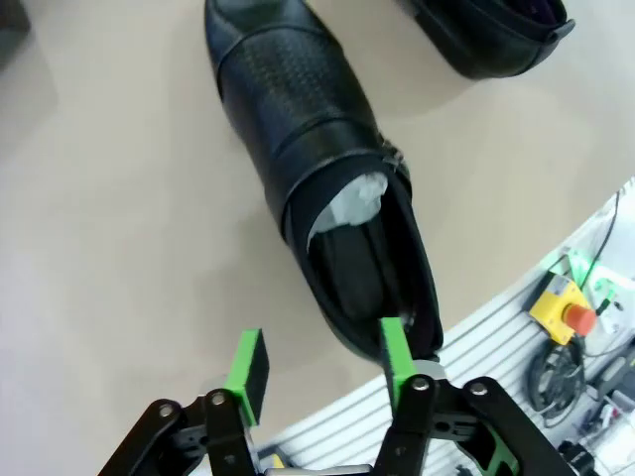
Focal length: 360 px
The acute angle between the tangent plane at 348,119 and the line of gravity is 46°.
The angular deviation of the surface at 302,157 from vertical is 46°.
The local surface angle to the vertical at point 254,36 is 66°.
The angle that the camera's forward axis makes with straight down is 14°.
